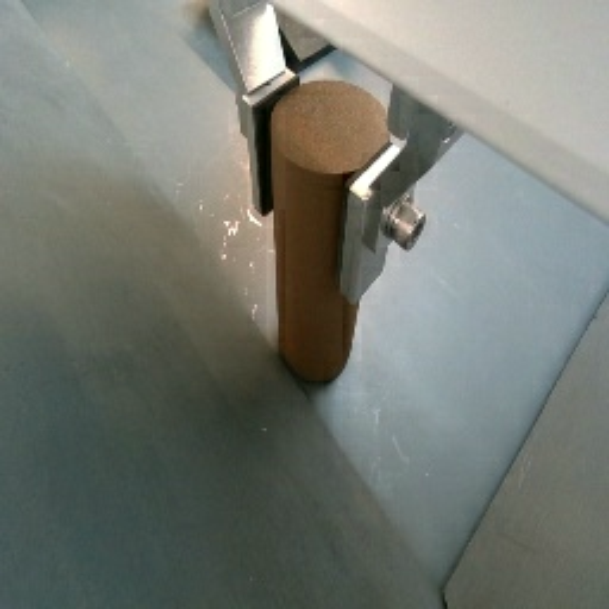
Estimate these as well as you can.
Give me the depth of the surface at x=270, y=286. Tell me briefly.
Estimated at 218mm.

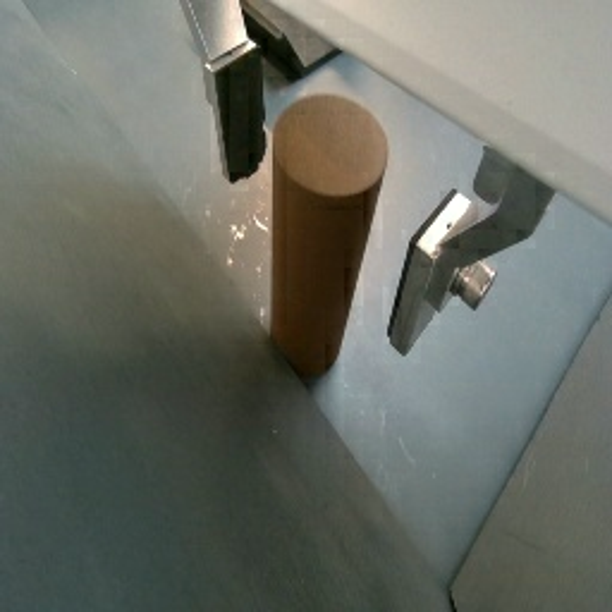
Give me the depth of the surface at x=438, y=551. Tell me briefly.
Estimated at 169mm.

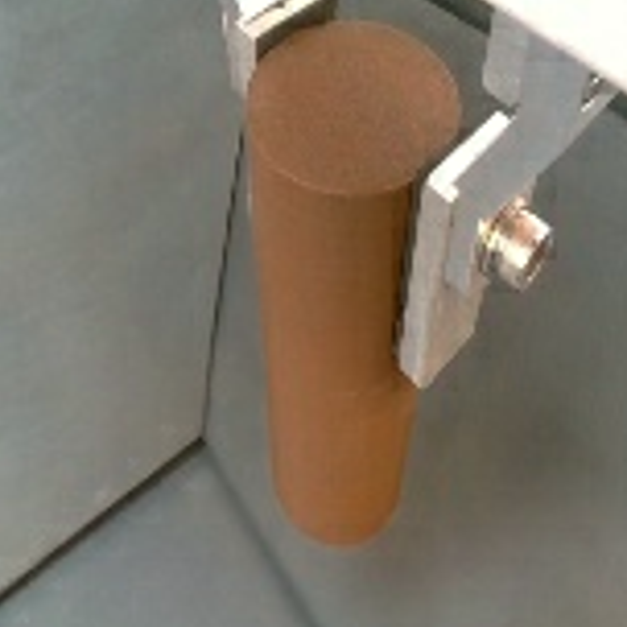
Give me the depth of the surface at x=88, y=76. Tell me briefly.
Estimated at 324mm.

